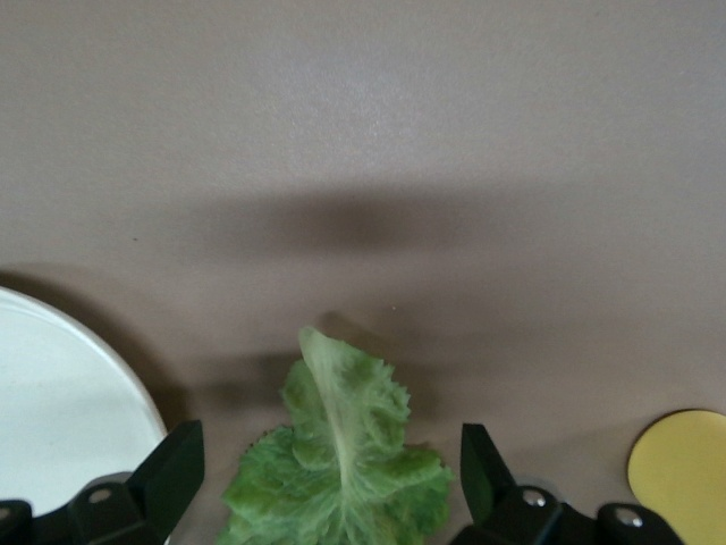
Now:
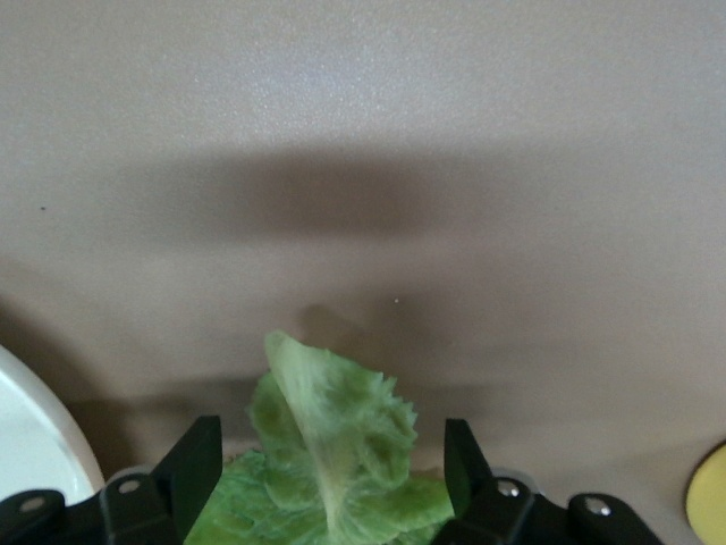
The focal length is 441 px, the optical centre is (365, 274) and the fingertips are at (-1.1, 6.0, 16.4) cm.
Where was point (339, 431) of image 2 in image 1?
[351, 404]
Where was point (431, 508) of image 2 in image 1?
[421, 468]
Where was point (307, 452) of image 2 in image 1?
[327, 422]
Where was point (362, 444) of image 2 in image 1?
[368, 416]
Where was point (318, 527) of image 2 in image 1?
[333, 486]
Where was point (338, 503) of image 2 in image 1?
[349, 464]
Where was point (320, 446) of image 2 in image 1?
[336, 416]
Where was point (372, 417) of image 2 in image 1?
[376, 395]
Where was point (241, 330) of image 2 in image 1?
[276, 330]
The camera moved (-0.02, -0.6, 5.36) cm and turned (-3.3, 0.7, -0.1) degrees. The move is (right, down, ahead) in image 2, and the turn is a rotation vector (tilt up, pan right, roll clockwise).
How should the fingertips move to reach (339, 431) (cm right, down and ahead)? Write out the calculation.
Same point in image 1: (351, 404)
Lens distortion: small
Corrected for the turn = (351, 404) rotated by (3.3, -0.7, 0.1) degrees = (346, 377)
Parallax in y = 377 - 431 = -54 px
Pixels from centre = 377 - 274 = 103 px
Depth = (focal length · move down - pixels from centre · move ahead) / parallax = (441 · (-0.6) - 103 · 5.36) / (-54) = (-264.6 - 552.08) / (-54) = -816.68 / (-54) = 15.1 cm
Right of the camera = (x - centre x) · depth / focal length = (339 - 365) · 15.1 / 441 = -0.9 cm
Down from the camera = (y - centre y) · depth / focal length = (431 - 274) · 15.1 / 441 = 5.4 cm
Offset = (right, down, depth) - fingertips = (-0.9, 5.4, 15.1) - (-1.1, 6.0, 16.4) = (0.2, -0.6, -1.3) cm
Is that point where the fingertips would close? yes
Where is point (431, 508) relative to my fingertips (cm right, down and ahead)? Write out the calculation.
Same point in image 1: (421, 468)
Lens distortion: small
Corrected for the turn = (421, 468) rotated by (3.3, -0.7, 0.1) degrees = (414, 438)
Parallax in y = 438 - 508 = -70 px
Pixels from centre = 438 - 274 = 164 px
Depth = (focal length · move down - pixels from centre · move ahead) / parallax = (441 · (-0.6) - 164 · 5.36) / (-70) = (-264.6 - 879.04) / (-70) = -1143.64 / (-70) = 16.3 cm
Right of the camera = (x - centre x) · depth / focal length = (431 - 365) · 16.3 / 441 = 2.4 cm
Down from the camera = (y - centre y) · depth / focal length = (508 - 274) · 16.3 / 441 = 8.6 cm
Offset = (right, down, depth) - fingertips = (2.4, 8.6, 16.3) - (-1.1, 6.0, 16.4) = (3.5, 2.6, -0.1) cm
Is that point where the fingertips would close? no
